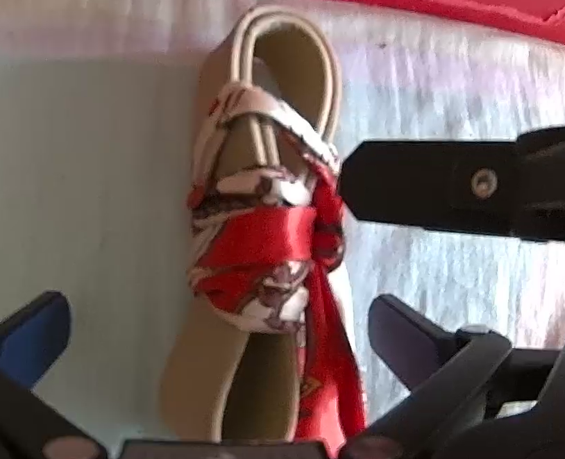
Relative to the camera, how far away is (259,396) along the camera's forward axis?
12.7 centimetres

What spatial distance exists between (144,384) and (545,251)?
154mm

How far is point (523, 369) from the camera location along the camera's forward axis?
88 mm

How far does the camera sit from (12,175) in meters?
0.154

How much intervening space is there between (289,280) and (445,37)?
12.6 centimetres

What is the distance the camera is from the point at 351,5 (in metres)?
0.184

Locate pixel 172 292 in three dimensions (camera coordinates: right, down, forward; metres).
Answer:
(-0.034, 0.020, 0.160)

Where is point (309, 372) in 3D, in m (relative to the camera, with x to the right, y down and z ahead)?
(0.007, 0.036, 0.129)

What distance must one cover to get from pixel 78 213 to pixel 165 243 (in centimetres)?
3.0

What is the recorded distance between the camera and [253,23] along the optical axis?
0.139 meters

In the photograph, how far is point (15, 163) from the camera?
154 mm

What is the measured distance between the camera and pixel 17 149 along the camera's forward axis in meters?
0.155

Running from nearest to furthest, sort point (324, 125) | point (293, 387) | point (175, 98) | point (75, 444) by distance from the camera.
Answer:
point (75, 444)
point (293, 387)
point (324, 125)
point (175, 98)

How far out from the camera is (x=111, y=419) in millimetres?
151

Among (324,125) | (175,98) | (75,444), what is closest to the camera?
(75,444)

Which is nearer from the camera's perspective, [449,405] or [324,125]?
[449,405]

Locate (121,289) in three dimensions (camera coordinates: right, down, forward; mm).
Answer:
(-50, 19, 157)

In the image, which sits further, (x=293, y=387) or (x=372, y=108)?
(x=372, y=108)

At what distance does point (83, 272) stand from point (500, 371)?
12.3 centimetres

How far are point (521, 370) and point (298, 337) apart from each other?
0.190ft

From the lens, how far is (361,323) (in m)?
0.168

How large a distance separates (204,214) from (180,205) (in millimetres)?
32

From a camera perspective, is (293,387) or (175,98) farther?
(175,98)
